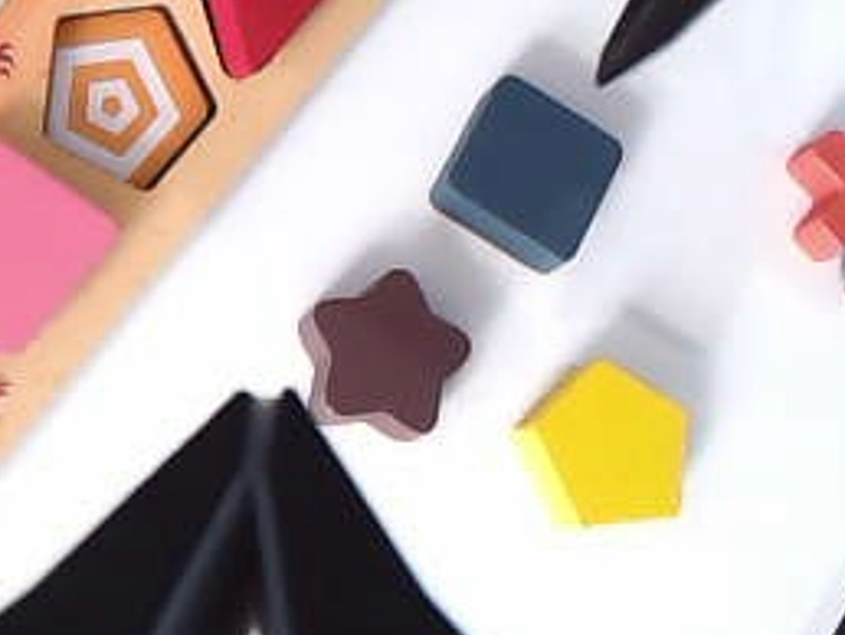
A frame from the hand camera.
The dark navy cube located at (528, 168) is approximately 3 cm in width.
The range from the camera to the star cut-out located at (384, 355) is 29 cm.
